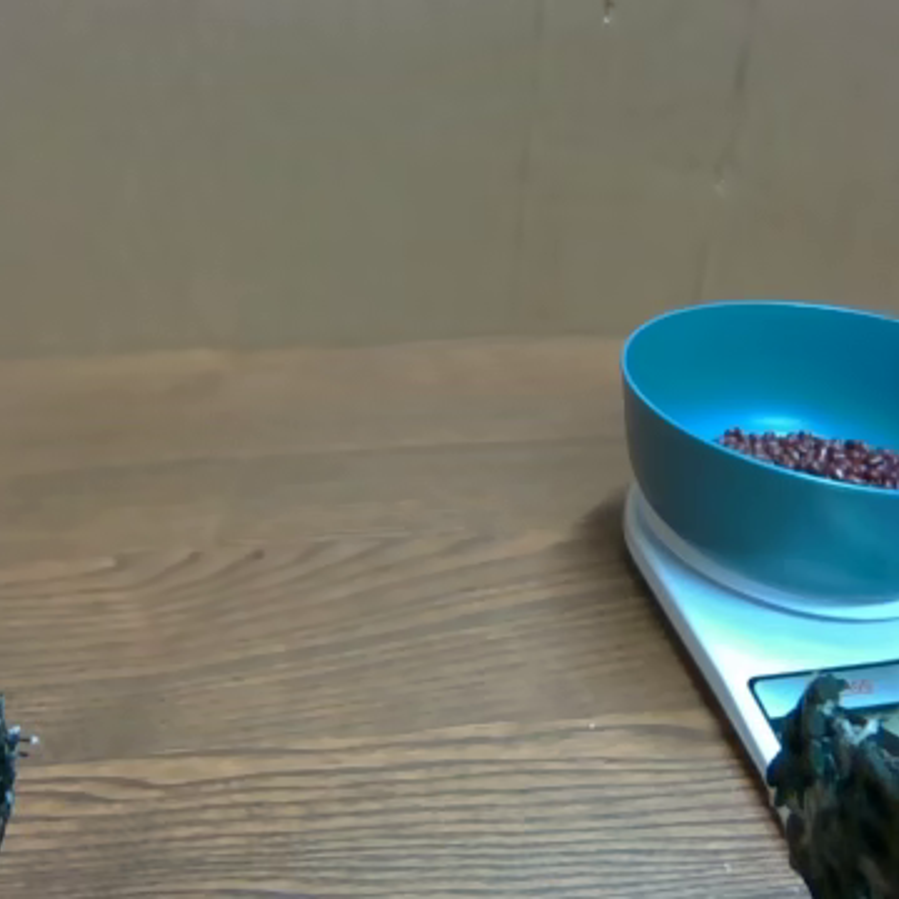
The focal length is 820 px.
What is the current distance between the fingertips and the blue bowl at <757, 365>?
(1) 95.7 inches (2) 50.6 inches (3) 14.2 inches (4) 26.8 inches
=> (3) 14.2 inches
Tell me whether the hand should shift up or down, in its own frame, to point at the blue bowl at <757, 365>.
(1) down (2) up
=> (1) down
